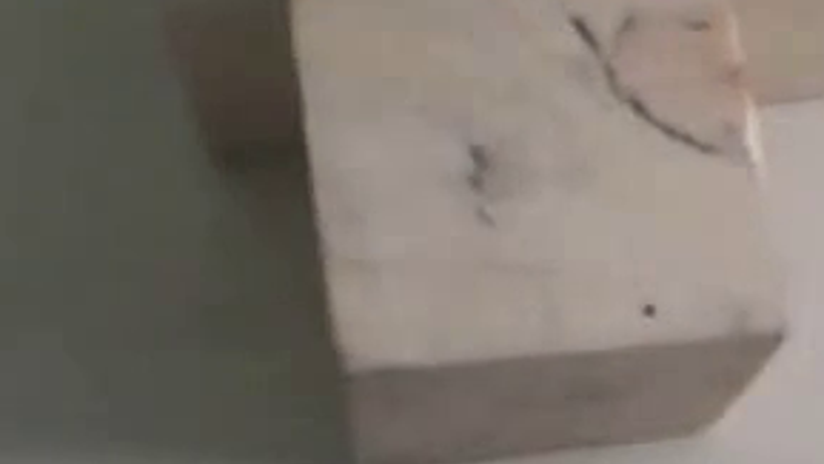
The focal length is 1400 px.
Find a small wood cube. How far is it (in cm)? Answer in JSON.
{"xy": [548, 254], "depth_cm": 11.9}
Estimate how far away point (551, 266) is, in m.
0.119
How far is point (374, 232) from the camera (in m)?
0.118
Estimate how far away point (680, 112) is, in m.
0.125
